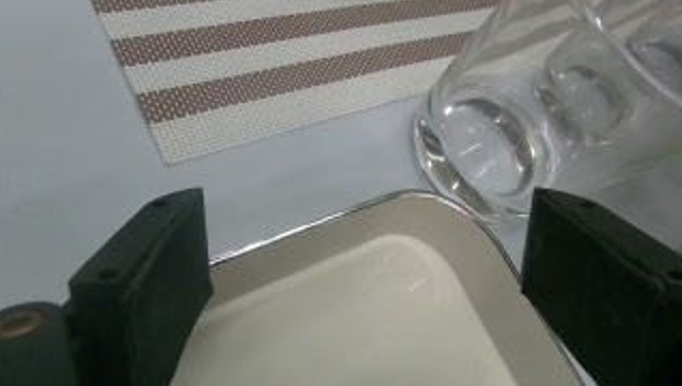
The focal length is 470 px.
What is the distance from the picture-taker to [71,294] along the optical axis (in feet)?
0.203

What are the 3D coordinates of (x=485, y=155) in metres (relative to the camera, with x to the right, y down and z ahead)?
(0.049, -0.013, 0.162)

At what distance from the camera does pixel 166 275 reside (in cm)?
7.4

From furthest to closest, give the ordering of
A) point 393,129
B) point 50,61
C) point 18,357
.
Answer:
point 393,129, point 50,61, point 18,357

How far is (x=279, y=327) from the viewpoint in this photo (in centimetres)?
13.3

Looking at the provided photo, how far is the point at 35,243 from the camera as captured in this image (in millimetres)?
118

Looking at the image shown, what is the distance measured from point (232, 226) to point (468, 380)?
0.089 m

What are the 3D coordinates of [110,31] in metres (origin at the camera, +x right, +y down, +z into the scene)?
(-0.077, -0.054, 0.151)

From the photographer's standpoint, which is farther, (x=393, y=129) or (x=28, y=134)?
(x=393, y=129)

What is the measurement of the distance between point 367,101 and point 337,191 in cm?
4.3

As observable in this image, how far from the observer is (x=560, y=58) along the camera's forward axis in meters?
0.123

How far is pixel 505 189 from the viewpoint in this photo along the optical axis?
0.167 m

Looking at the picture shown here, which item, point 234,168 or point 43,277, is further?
point 234,168

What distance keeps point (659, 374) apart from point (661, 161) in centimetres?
8.3

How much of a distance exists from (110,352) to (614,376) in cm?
7.8

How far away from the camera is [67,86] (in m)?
0.138

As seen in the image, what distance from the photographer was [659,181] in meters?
0.243

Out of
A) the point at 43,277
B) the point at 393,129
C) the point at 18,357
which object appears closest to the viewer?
the point at 18,357

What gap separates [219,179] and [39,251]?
0.053 metres

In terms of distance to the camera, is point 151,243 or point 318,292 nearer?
point 151,243

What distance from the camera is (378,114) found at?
0.183 meters

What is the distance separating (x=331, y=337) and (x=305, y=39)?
11.4 cm

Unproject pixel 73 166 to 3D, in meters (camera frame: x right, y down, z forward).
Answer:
(-0.077, -0.008, 0.129)
